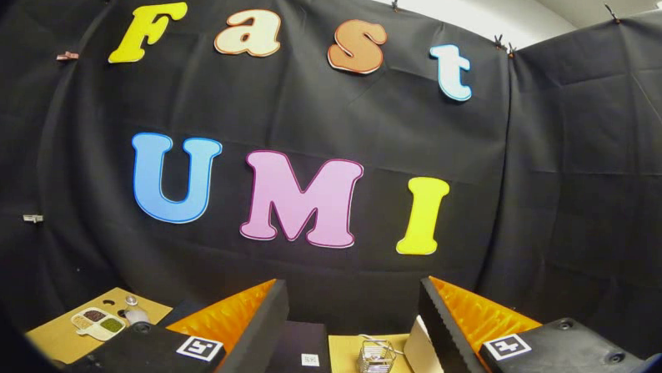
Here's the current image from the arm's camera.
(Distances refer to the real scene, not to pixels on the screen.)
d(the spot at pixel (x=253, y=173), the spot at pixel (x=217, y=202)) = 15.2 centimeters
d(the spot at pixel (x=362, y=5), the spot at pixel (x=235, y=182)) = 91.3 centimeters
d(the spot at pixel (x=254, y=22), the spot at pixel (x=348, y=6)) = 37.5 centimeters
depth to the spot at pixel (x=235, y=182) = 78.4 centimeters
the spot at pixel (x=348, y=6) depth estimate = 84.9 centimeters
depth at the spot at pixel (x=254, y=22) = 78.5 centimeters
farther target (the spot at pixel (x=362, y=5), the spot at pixel (x=131, y=78)) = the spot at pixel (x=362, y=5)
camera depth of the spot at pixel (x=217, y=202) = 77.8 centimeters
